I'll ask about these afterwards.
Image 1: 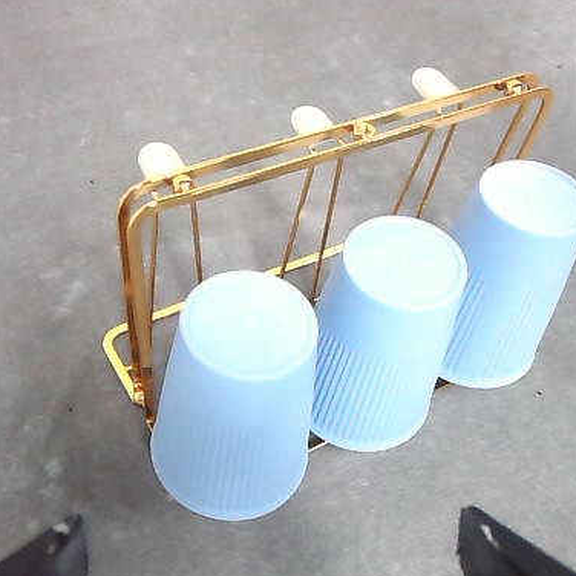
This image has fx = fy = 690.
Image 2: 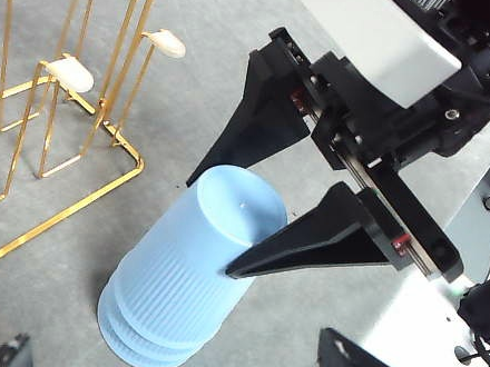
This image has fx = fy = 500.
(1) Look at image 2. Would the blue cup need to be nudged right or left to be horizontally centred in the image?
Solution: right
